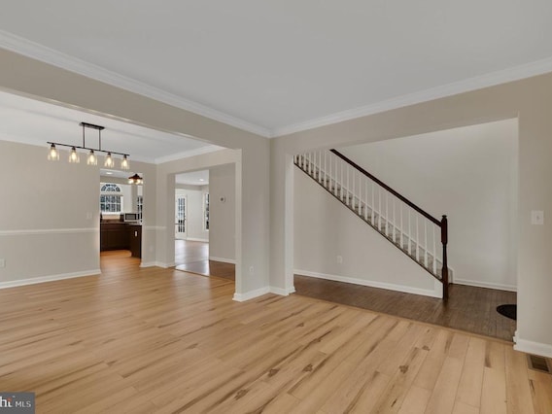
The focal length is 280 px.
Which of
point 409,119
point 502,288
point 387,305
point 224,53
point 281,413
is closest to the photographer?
point 281,413

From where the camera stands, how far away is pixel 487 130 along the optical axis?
15.5 ft

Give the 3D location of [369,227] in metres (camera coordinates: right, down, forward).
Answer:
(1.66, 0.37, 4.91)

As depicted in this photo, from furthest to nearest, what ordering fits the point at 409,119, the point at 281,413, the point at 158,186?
the point at 158,186 → the point at 409,119 → the point at 281,413

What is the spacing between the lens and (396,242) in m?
4.63

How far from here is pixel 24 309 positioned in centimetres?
376

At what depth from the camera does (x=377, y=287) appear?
15.7 feet

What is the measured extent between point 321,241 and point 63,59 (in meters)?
4.59

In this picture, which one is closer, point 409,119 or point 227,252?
point 409,119

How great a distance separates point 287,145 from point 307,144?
1.31 ft

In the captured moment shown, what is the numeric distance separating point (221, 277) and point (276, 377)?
3.59m

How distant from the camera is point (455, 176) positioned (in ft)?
16.3

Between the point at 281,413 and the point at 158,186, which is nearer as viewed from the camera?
the point at 281,413

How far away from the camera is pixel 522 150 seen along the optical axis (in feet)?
8.47

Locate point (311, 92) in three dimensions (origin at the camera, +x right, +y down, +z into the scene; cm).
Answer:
(40, -129, 315)

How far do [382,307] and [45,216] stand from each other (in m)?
6.13

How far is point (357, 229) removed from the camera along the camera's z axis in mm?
5058

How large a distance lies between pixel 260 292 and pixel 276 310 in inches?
30.1

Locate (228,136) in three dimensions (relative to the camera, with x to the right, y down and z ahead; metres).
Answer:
(-0.67, -1.01, 4.00)

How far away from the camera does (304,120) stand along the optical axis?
408 cm

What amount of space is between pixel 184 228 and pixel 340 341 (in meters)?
11.7

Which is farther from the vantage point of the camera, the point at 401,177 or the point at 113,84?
the point at 401,177

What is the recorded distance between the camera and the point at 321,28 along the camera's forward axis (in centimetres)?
205
